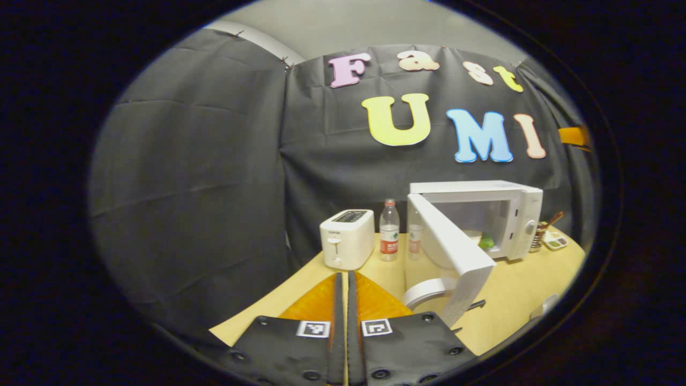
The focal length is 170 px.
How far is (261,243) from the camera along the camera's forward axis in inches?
30.37

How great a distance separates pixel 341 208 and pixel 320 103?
712mm

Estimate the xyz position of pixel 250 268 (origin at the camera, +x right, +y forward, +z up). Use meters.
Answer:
(-0.458, 0.684, -0.409)

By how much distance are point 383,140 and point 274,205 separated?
26.77 inches

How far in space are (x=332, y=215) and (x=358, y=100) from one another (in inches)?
29.00

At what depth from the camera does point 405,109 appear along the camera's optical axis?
73.7 centimetres

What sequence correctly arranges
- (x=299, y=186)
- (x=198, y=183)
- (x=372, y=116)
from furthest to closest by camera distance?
(x=299, y=186), (x=372, y=116), (x=198, y=183)

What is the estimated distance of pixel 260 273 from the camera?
28.69 inches

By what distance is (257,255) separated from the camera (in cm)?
73.7

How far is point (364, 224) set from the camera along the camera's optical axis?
55.0cm

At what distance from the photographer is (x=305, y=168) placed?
0.884 m

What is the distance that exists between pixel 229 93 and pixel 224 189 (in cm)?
56.8

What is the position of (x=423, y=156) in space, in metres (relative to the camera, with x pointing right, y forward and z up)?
(0.375, 0.727, 0.208)

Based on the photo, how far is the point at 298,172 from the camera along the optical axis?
36.37 inches

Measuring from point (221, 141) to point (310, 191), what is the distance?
0.557 meters

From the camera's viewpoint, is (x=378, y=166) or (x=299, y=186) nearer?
(x=378, y=166)

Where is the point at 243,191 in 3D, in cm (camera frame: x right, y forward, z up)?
(-47.1, 70.7, 2.2)

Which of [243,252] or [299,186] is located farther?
[299,186]

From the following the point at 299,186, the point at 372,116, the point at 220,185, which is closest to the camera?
the point at 220,185

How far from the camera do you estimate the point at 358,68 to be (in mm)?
816

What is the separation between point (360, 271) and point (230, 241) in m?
0.576

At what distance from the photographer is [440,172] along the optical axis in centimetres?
70.4

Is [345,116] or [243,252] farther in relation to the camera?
[345,116]
